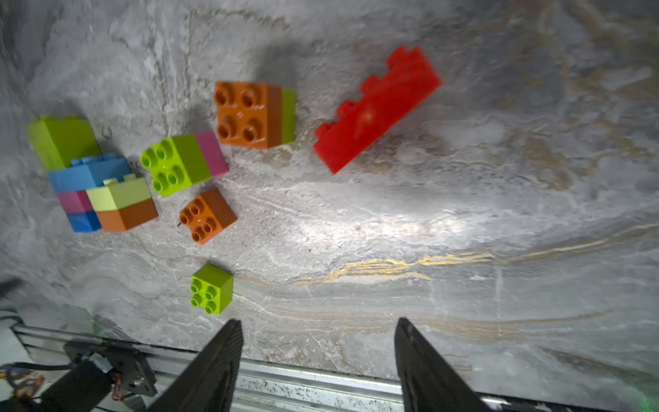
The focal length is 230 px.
The red lego brick at (392, 95), when compared with the long blue brick at (90, 170) in the photo, sits on the right.
Pushing the long blue brick at (90, 170) to the red lego brick at (392, 95) moves it, in depth from the camera, closer
Along the image's vertical axis, the lime green studded plastic brick at (172, 159) is displaced from the red lego brick at (392, 95) in this direction: down.
Toward the red lego brick at (392, 95), the long blue brick at (90, 170) must move in the image in this vertical direction: up.
from the camera's view, the red lego brick at (392, 95) is, relative to the lime green studded plastic brick at (172, 159), on the right.
